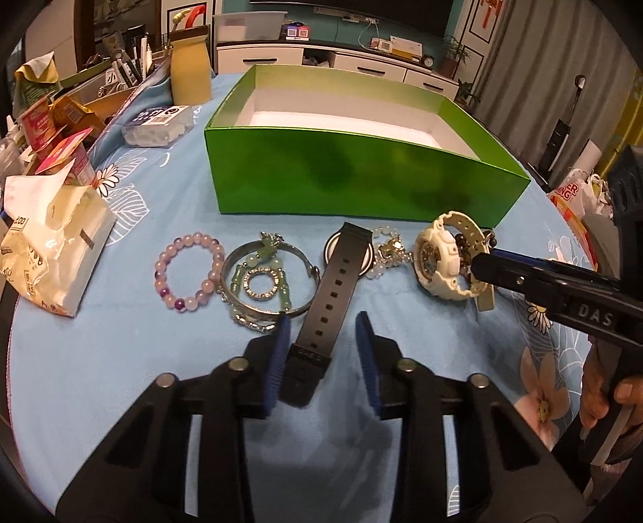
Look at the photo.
Tell me whether the yellow bag at <191, 68> has to head closer to the camera or farther from the camera to reach the open green box at <362, 177>.
Answer:
Closer
For a robot that picked up the yellow bag at <191, 68>, which way would it carry it to reach the white cabinet at <322, 52>, left or right in the frame?
Answer:
Right
Is the black watch at <334, 282> more than 3 centimetres in width?
Answer:
Nope
Moving the white watch at <445, 258> toward the white cabinet at <322, 52>: is that a move to the left or to the right in this view?
Answer:
Left
If the robot picked up the yellow bag at <191, 68> and set it down at the black watch at <334, 282>, would the object move farther from the camera or closer to the camera?
Answer:
Closer
From the viewpoint of the camera, is the yellow bag at <191, 68> to the right or left of the open green box at <362, 177>?
Answer:
Left
To drag the open green box at <362, 177> across to the black watch at <334, 282>, does it go up or down in the image?
Answer:
Down
